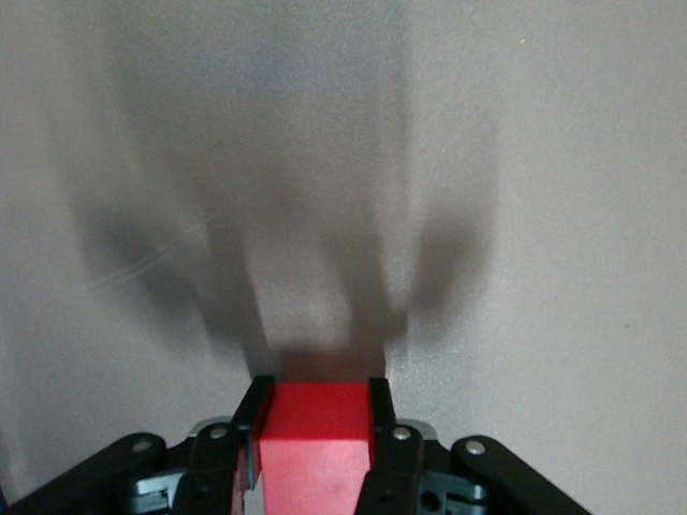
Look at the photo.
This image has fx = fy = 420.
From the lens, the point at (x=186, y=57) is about 12 centimetres away.
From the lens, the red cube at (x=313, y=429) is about 13 centimetres away.
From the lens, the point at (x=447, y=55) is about 12 centimetres away.
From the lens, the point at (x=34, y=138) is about 13 centimetres away.
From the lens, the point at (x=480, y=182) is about 13 centimetres away.
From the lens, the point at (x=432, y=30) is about 11 centimetres away.
